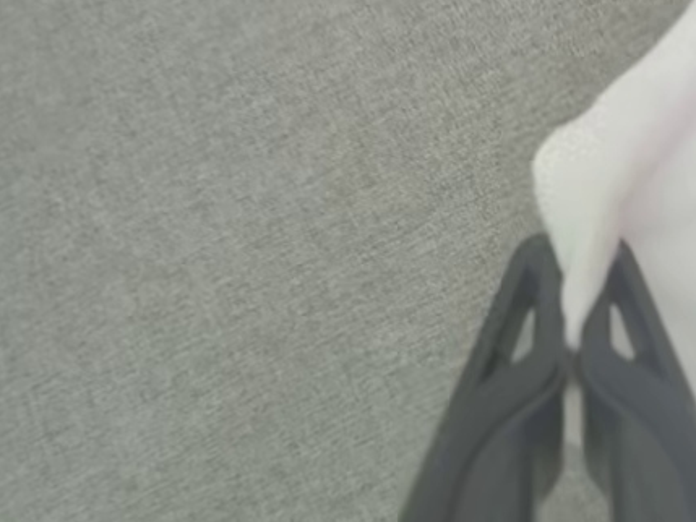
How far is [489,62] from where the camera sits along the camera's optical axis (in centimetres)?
20.2

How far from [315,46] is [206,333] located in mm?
80

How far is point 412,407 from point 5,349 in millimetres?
111

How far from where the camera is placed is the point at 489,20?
0.669ft

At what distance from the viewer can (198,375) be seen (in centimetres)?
21.9

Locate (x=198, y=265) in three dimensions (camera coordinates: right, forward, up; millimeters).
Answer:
(-36, 224, 0)

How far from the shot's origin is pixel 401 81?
0.691ft

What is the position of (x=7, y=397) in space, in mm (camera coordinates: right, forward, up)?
(-84, 240, -34)

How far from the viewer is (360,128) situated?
21.3 centimetres

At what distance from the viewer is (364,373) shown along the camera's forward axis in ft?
0.67

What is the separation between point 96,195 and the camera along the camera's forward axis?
0.24 metres

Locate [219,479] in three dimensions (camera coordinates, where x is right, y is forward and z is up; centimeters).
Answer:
(-2.9, 21.3, -5.2)

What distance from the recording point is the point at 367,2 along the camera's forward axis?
218 mm

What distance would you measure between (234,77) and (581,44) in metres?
0.09

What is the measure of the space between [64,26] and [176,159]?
0.193 ft

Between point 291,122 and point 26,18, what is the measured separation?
0.09m

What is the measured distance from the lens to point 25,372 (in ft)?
0.78
